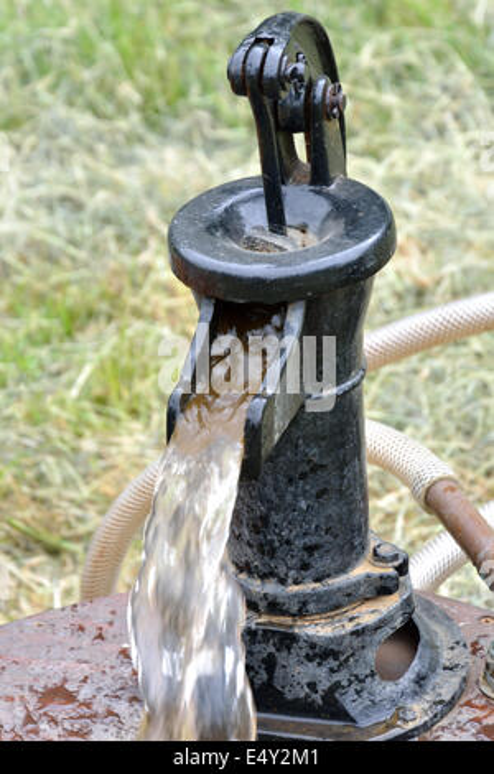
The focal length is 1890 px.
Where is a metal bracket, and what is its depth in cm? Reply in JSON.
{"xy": [292, 106], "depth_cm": 108.8}
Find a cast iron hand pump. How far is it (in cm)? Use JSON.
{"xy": [297, 453], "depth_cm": 111.2}
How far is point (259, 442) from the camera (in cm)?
103.2
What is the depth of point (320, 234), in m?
1.100
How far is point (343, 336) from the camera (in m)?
1.101
